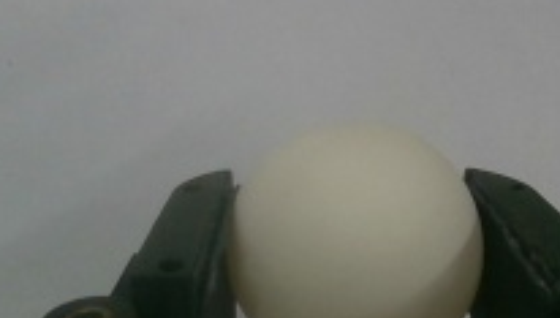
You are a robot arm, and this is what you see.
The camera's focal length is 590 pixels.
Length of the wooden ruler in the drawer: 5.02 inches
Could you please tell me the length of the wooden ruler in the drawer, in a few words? 5.02 inches
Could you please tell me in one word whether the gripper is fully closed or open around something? Open
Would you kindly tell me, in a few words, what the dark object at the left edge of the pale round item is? A gripper finger
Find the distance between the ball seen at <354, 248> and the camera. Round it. About 7 cm from the camera.
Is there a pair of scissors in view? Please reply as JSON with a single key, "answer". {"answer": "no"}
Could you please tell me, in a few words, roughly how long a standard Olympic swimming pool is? 50 metres
